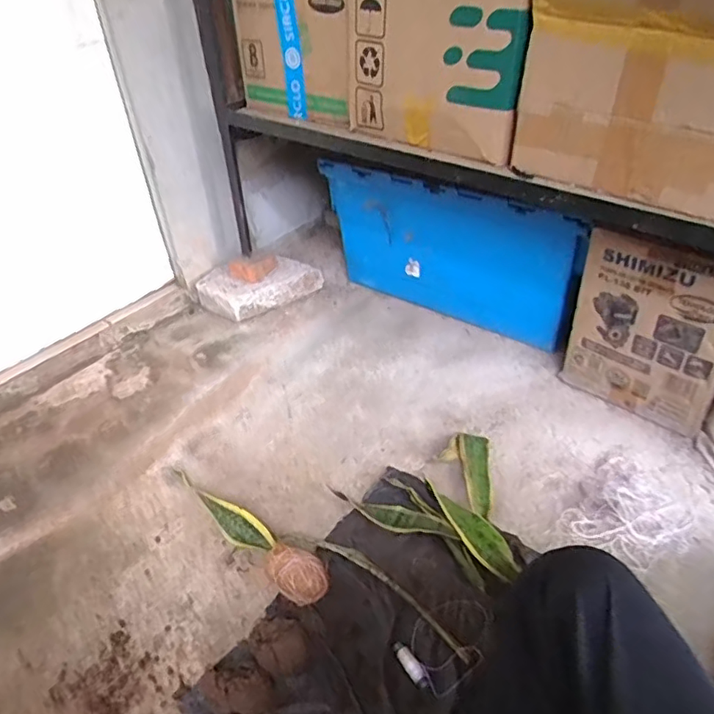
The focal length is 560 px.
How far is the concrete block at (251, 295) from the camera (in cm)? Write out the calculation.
Edges: (198, 300), (323, 276)
Actual size ~ 30.5 cm
Size in pixels = sqrt((323 - 198)**2 + (300 - 276)**2) = 127 px
Distance = focal length * actual size / size in pixels = 560 * 30.5 / 127 = 134.5 cm
